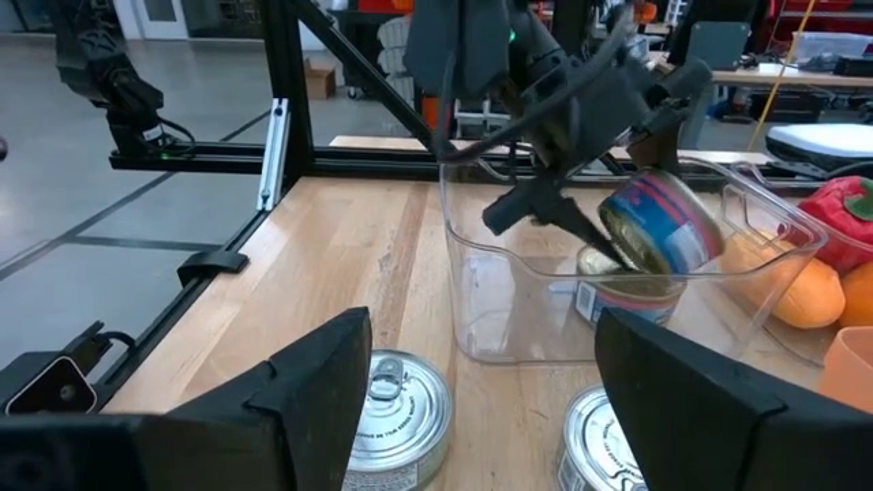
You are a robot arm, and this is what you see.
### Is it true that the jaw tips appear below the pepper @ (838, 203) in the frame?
Yes.

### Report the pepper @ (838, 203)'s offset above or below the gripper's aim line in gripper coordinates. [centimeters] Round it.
It's 3 cm down in the gripper's frame.

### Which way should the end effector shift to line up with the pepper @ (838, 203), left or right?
Right, judging by the image.

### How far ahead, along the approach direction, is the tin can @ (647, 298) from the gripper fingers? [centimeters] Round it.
That'd be 16 cm.

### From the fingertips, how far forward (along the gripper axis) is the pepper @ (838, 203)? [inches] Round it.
Still 9 in.

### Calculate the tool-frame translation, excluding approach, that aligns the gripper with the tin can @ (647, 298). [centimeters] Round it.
It's 12 cm right and 7 cm down.

